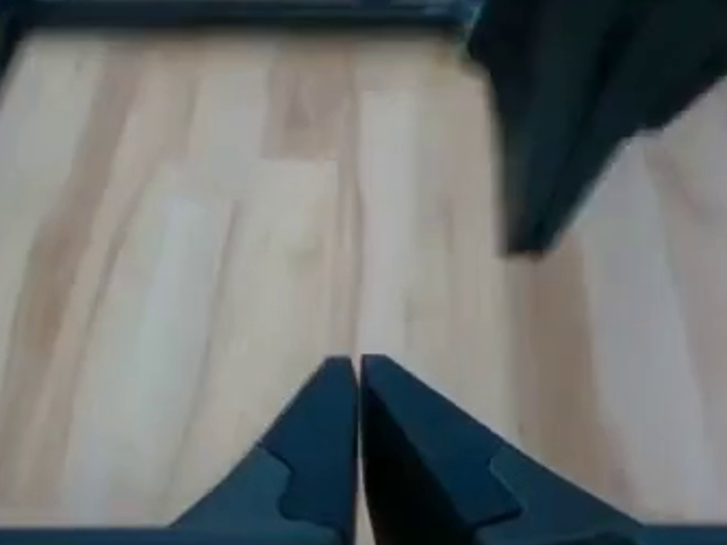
In this picture, how far from the camera is the spot at 135,292? (Unit: m)
Answer: 0.343 metres
In this picture, how far from the camera is the spot at 580,296? (Unit: m)
Answer: 0.347 metres
In this picture, how far from the camera is the spot at 506,389? (Unit: m)
Answer: 0.321 metres
In this picture, how far from the camera is the spot at 482,189? (Unit: m)
Answer: 0.379 metres
In this picture, how far from the camera is the spot at 70,124? (Unit: m)
Answer: 0.400 metres
In this picture, how far from the camera is the spot at 150,229? (Unit: m)
Answer: 0.362 metres
Find the real distance, not the image one, between the spot at 307,90 and the spot at 482,189. (Unit: m)
Answer: 0.121 metres
In the actual world, the spot at 580,296 is how far from the spot at 135,292? (Unit: m)
Answer: 0.216 metres
